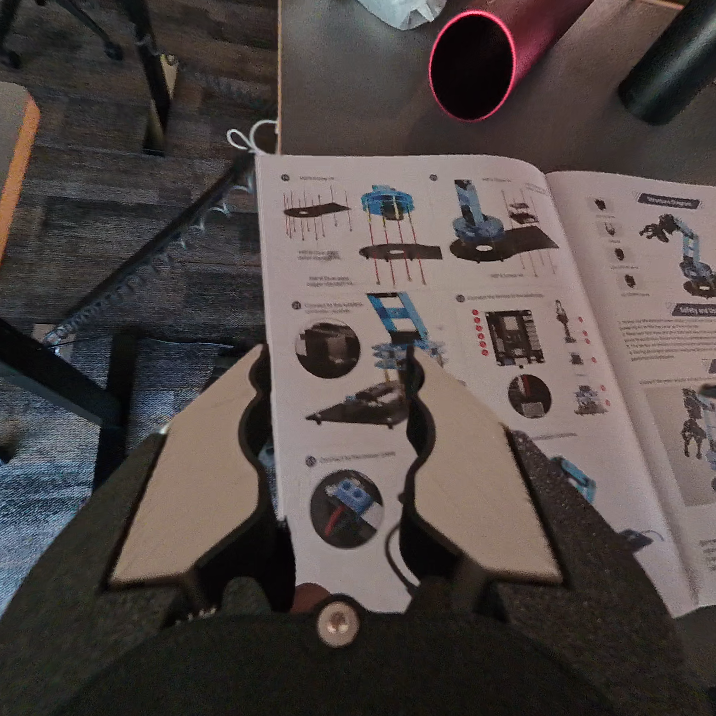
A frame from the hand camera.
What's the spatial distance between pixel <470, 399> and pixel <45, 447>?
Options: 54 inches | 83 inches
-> 54 inches
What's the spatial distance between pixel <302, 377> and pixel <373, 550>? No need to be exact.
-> 4 inches
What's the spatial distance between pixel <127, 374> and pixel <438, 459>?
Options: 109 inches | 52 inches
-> 52 inches
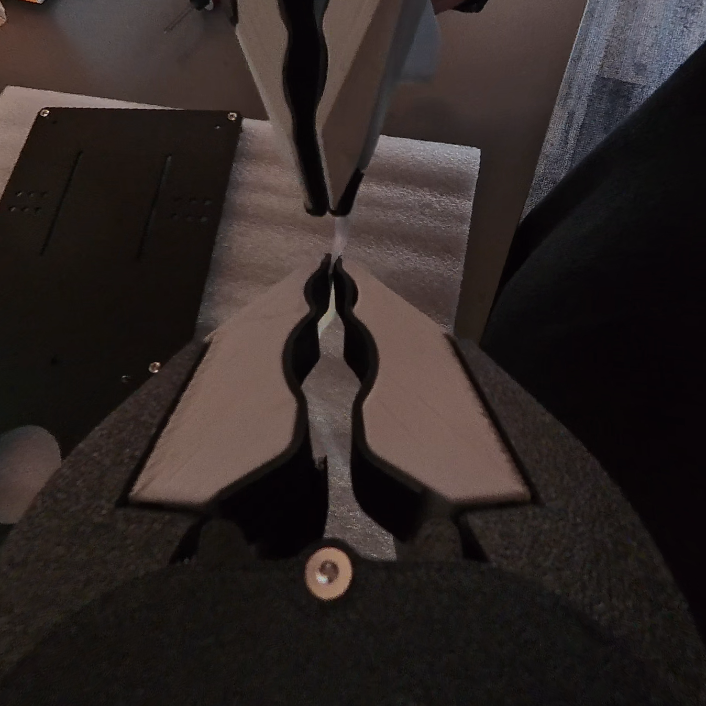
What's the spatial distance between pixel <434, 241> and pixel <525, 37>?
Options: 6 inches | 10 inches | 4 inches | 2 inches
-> 6 inches
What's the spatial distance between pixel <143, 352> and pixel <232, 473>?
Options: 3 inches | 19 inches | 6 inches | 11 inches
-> 6 inches
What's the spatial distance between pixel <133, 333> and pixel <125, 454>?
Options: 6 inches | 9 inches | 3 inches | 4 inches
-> 6 inches
